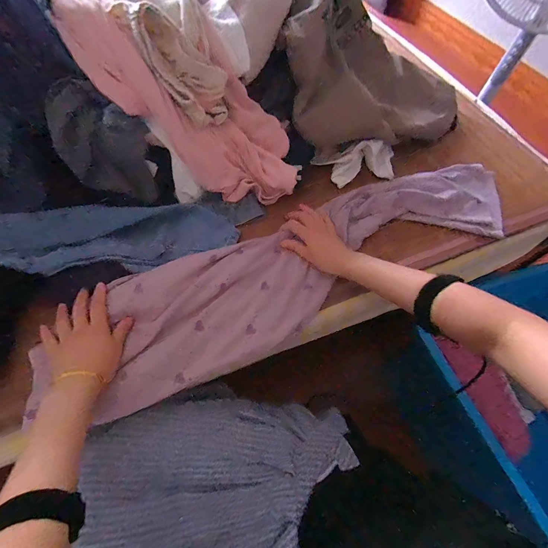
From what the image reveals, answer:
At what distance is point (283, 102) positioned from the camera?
1.819 feet

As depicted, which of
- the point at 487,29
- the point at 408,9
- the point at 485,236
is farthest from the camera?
the point at 408,9

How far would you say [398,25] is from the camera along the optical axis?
2024 mm

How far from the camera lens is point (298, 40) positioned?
1.665ft

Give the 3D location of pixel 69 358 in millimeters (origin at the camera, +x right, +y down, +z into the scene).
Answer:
(-268, 111, 385)

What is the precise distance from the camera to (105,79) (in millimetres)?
431

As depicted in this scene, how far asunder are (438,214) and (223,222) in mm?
408

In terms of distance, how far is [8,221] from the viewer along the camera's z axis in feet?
1.41

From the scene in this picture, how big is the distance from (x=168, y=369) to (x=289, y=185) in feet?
1.24

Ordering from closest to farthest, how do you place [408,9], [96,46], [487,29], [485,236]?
1. [96,46]
2. [485,236]
3. [487,29]
4. [408,9]

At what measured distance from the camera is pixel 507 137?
0.69m

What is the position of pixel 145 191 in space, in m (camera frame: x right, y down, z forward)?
(-0.224, -0.144, 0.512)

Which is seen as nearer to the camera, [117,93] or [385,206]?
[117,93]

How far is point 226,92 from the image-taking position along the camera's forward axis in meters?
0.47

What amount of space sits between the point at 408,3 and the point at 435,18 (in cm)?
22.1

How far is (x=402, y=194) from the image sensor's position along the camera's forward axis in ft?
1.83

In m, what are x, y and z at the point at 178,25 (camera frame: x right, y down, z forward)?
(-0.136, -0.355, 0.420)

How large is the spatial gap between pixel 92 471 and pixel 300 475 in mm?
269

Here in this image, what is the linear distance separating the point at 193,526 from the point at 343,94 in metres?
0.74

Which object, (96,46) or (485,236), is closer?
(96,46)

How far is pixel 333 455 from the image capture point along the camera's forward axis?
0.45 meters

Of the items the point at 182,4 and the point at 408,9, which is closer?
the point at 182,4

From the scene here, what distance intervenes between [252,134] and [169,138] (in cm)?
14.0
